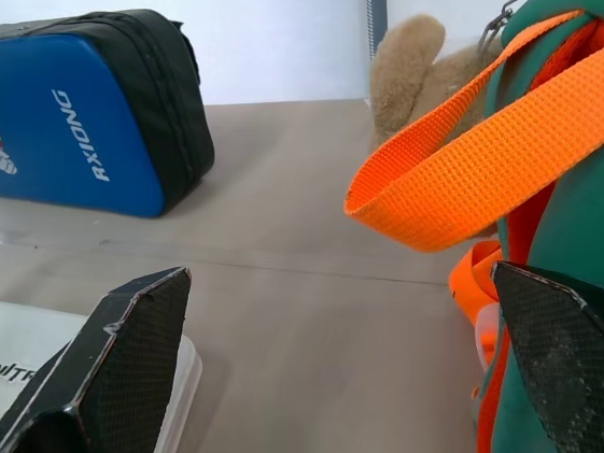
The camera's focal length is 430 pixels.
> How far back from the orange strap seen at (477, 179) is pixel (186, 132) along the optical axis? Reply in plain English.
Pixel (186, 132) is 33.5cm farther back.
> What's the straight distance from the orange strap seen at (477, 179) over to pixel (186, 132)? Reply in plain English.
Around 37.8cm, point to point.
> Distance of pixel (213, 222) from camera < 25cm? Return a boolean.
false
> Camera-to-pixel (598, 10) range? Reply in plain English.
I'd say 9.3cm.
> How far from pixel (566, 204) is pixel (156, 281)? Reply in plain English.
Around 8.9cm, point to point.
